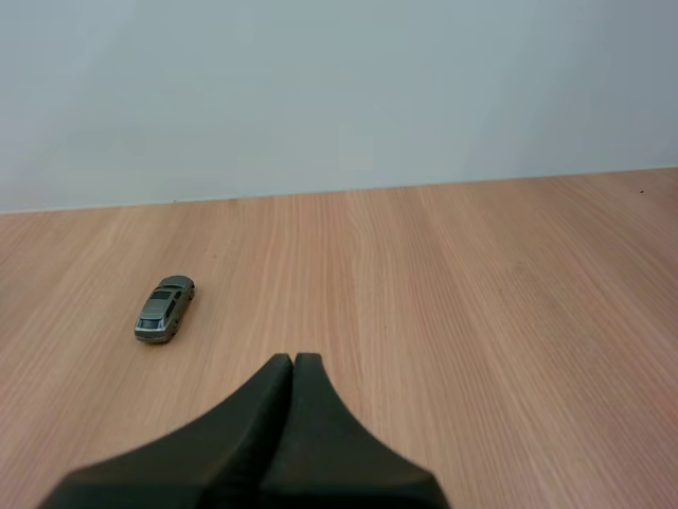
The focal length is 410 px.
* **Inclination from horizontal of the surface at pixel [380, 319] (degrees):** 0
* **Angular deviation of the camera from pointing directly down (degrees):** 55
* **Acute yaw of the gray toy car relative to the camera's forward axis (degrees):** 6
